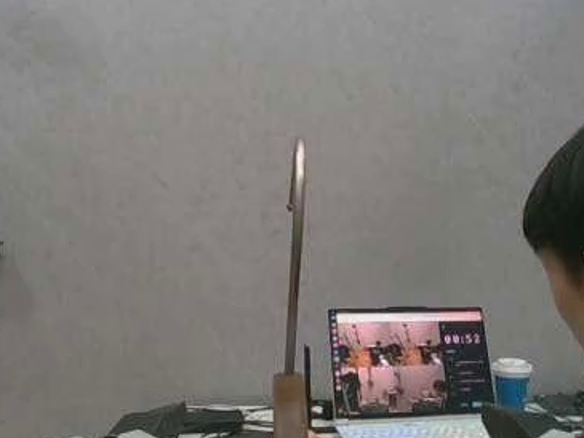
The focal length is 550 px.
- Estimate the camera's range to the spot at pixel (95, 173). I need it in metres. Digits only.
= 1.34
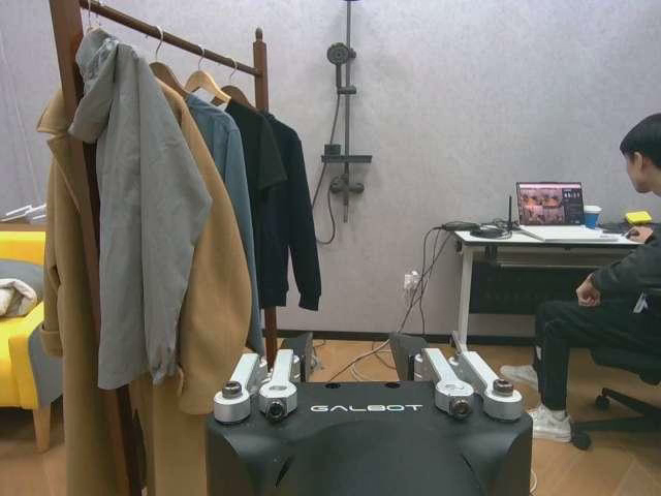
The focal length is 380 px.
- Estimate the camera's range to the spot at pixel (317, 144). I need it in metres. Digits only.
= 2.16
